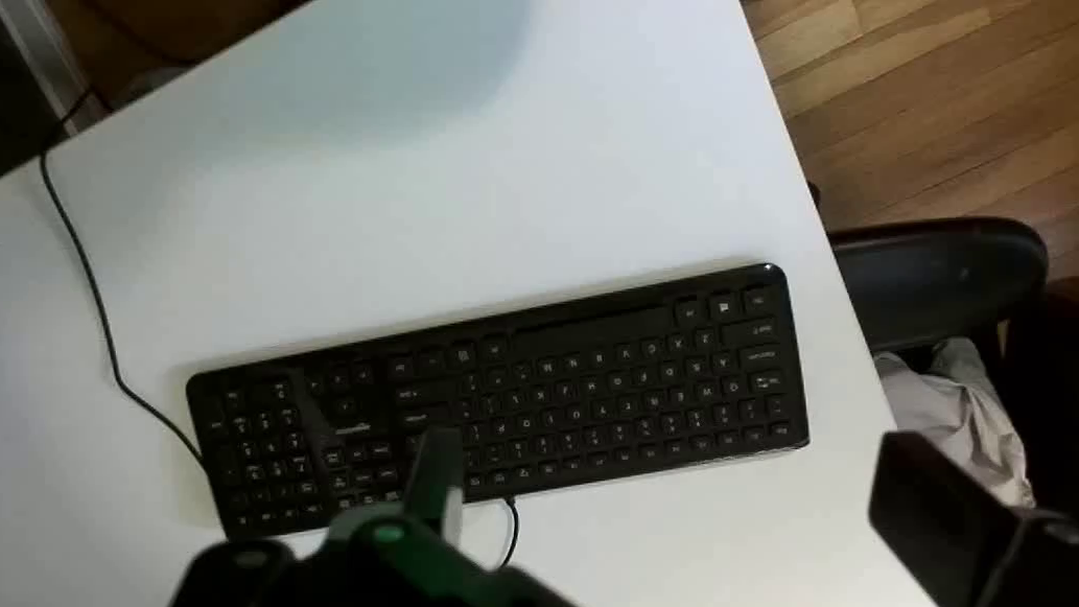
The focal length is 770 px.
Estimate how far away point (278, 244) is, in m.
0.564
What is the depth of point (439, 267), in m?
0.561
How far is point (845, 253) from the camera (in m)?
0.579
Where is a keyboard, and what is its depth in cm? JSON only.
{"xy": [631, 382], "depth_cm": 55.3}
